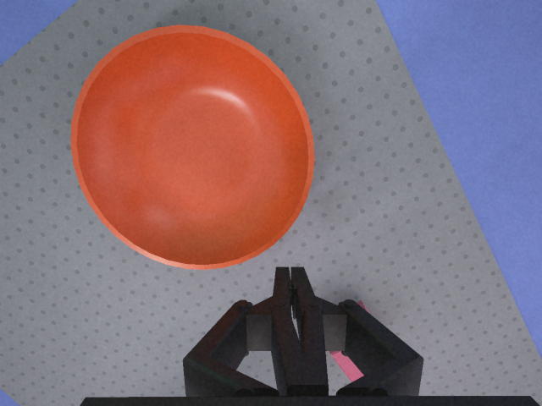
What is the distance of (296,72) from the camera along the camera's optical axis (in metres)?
0.161

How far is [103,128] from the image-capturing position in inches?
6.03

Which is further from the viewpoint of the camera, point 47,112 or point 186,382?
point 47,112

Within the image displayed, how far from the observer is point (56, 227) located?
18.8 cm

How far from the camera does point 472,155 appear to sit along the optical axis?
175 millimetres

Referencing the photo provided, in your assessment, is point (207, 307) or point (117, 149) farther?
point (207, 307)

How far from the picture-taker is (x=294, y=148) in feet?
0.508

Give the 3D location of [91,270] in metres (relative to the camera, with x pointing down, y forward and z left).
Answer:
(0.046, 0.197, 0.121)

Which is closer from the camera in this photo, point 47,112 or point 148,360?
point 47,112

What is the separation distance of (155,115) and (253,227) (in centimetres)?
8.4

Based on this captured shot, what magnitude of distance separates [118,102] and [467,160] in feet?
0.660

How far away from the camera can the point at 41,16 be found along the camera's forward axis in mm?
155

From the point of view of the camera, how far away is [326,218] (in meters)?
0.185

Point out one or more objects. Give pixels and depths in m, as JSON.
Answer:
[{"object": "bowl", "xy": [192, 147], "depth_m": 0.169}]

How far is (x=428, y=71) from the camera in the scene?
0.162 metres

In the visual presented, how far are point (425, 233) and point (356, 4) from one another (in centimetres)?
13.9

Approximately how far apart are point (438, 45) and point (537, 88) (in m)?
0.063

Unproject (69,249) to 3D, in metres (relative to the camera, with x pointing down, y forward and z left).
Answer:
(0.031, 0.192, 0.133)
